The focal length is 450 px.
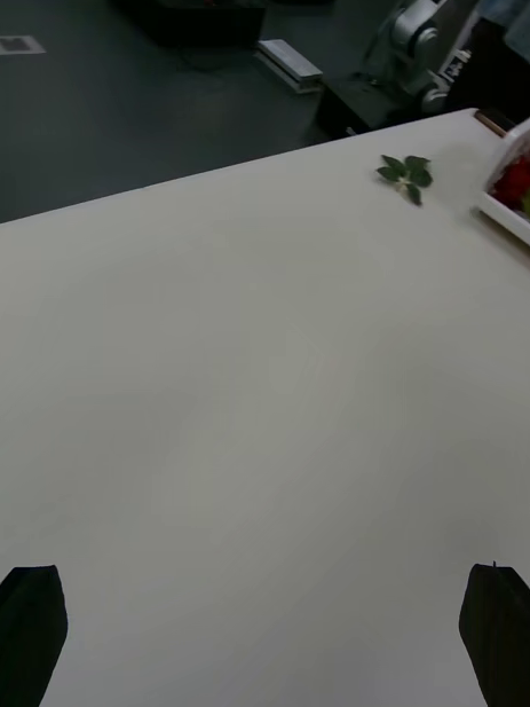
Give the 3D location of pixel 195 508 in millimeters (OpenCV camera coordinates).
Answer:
(-55, 122, 352)

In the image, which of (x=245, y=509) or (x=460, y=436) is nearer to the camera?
(x=245, y=509)

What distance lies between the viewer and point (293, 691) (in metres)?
0.301

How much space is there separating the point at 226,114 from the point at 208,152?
0.359 m

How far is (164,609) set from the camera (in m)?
0.308

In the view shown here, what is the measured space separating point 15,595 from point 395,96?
8.960 feet

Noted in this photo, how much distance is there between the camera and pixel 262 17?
2518 millimetres

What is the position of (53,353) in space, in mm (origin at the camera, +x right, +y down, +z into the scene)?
(-186, 0, 393)

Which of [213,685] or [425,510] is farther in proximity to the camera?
[425,510]

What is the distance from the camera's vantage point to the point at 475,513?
1.373 feet

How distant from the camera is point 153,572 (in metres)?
0.319

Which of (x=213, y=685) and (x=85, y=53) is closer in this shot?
(x=213, y=685)

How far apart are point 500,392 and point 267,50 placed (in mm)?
2665

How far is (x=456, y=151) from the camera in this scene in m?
0.854

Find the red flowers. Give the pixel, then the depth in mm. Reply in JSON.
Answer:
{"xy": [516, 180], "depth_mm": 722}

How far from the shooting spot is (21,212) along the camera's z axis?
1447mm

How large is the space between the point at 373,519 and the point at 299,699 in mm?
145

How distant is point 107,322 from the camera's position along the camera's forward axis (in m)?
0.425
